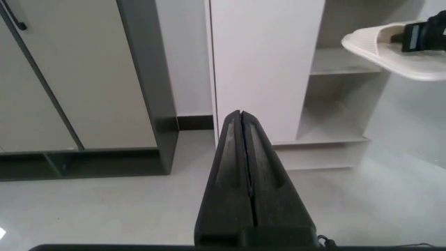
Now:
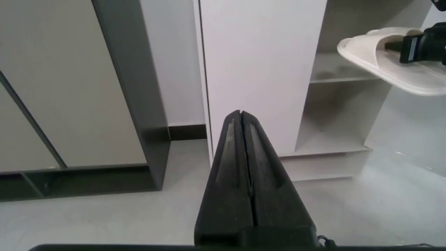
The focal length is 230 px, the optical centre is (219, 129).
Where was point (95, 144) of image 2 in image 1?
[111, 128]
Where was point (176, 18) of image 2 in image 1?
[187, 14]
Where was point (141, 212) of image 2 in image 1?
[151, 193]
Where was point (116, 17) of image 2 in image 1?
[134, 11]
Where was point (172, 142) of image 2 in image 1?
[180, 132]
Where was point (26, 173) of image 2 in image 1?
[48, 153]
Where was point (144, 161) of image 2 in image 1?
[155, 145]
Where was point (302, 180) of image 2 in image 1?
[303, 169]
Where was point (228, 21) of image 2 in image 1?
[235, 15]
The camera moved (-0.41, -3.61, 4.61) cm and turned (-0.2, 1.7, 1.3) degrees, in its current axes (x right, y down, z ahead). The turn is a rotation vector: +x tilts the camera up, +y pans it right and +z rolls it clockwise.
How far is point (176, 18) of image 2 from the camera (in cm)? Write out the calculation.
Same point in image 1: (187, 14)
Lens distortion: small
Without the rotation = (187, 14) rotated by (0.2, -1.7, -1.3) degrees = (177, 13)
Disparity in y = 13 − 18 = -5 px, too small to triangulate
Depth by eye ≈ 64.7 cm
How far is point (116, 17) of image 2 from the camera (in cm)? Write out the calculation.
Same point in image 1: (134, 11)
Lens distortion: small
Without the rotation = (134, 11) rotated by (0.2, -1.7, -1.3) degrees = (123, 11)
Disparity in x = 123 − 116 = 7 px, too small to triangulate
Depth by eye ≈ 46.5 cm
